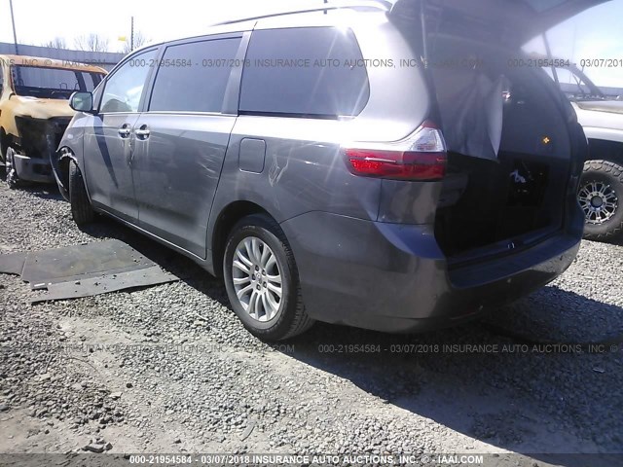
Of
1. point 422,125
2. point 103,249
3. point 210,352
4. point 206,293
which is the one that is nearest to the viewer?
point 422,125

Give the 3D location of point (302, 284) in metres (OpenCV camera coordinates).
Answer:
(-0.05, 0.28, 2.79)

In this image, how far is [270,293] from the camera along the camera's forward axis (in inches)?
122

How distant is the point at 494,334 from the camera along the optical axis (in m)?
3.38

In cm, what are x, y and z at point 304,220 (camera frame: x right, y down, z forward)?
(-4, -7, 267)

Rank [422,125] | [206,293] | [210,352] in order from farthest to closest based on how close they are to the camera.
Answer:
[206,293], [210,352], [422,125]

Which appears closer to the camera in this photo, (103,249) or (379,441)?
(379,441)

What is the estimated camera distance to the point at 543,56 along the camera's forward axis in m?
3.39

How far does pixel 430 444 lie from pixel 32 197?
21.0 feet

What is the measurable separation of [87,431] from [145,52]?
3295mm

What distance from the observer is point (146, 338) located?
3.24m

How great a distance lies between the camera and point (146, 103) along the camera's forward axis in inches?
165

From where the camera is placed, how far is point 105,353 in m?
3.05

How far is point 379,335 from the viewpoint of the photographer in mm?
3322

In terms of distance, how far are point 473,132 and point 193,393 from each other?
2.20m

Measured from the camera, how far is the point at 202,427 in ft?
8.02

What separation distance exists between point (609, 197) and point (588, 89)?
150cm

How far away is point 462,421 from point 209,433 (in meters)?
1.27

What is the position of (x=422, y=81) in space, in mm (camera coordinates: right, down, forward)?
(536, -733, 2422)

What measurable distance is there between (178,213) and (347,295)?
166 centimetres

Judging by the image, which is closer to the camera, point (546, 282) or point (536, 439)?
point (536, 439)

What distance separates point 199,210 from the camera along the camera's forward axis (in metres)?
3.46

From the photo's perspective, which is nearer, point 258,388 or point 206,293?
point 258,388
